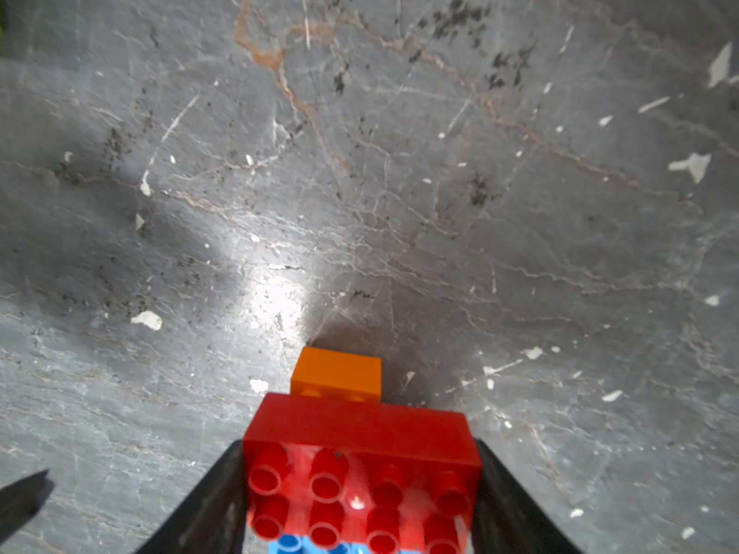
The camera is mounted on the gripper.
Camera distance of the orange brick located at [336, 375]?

Somewhere near 10.9 cm.

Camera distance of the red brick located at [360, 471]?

Somewhere near 8.3 cm.

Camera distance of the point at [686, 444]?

Somewhere near 13.0 cm.

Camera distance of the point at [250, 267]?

Somewhere near 11.6 cm.

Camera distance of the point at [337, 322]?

Somewhere near 12.1 cm.

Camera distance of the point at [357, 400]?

Somewhere near 10.4 cm.

